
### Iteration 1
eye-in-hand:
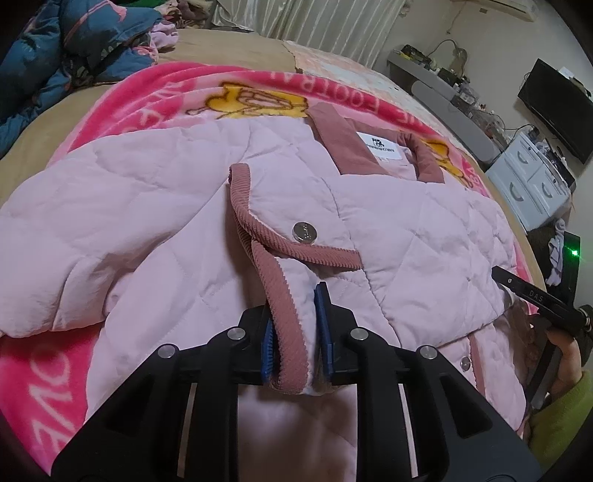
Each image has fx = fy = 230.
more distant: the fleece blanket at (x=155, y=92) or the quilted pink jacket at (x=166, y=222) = fleece blanket
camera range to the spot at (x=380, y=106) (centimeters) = 45.5

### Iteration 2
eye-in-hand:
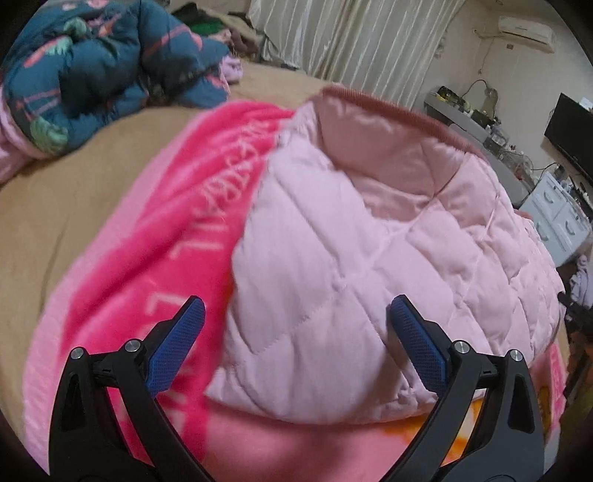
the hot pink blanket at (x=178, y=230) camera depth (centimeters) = 21.1

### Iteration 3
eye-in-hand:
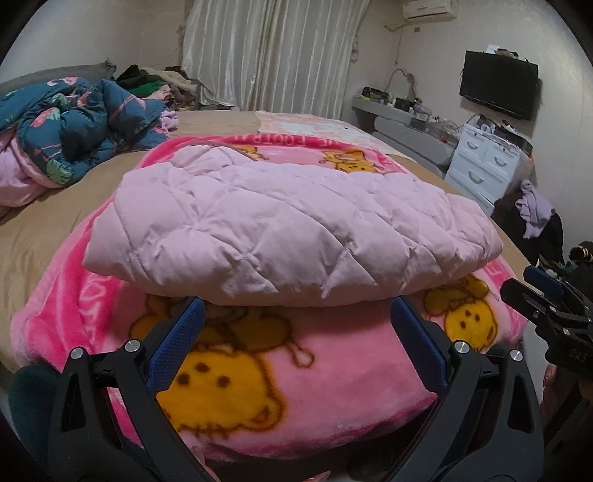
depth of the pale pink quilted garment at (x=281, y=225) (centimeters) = 21.0
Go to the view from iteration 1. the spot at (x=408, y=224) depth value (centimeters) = 16.7
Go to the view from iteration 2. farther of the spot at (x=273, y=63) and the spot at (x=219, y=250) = spot at (x=273, y=63)
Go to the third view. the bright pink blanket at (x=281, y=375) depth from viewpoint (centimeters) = 19.7
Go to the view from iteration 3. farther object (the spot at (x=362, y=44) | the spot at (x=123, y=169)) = spot at (x=362, y=44)
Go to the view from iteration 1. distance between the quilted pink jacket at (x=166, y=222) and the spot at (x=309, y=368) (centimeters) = 11.7
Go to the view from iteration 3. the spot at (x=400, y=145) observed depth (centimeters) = 192.5
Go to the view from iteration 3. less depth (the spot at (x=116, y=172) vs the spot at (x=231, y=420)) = spot at (x=231, y=420)
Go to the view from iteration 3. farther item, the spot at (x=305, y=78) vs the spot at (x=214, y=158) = spot at (x=305, y=78)
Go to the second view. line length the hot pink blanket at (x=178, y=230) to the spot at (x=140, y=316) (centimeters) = 9.6
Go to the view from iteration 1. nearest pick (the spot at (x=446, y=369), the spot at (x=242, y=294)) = spot at (x=446, y=369)
